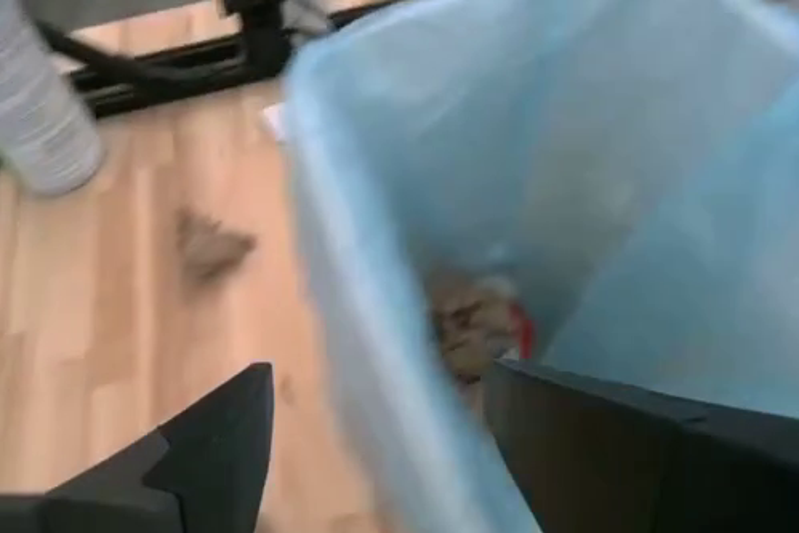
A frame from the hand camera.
the pale blue bag at <577, 144> up/down offset (gripper frame): up by 3.2cm
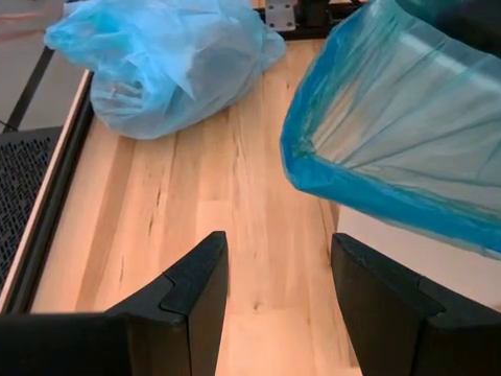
the light-blue bag at <176, 53> up/down offset (gripper frame): up by 7.4cm
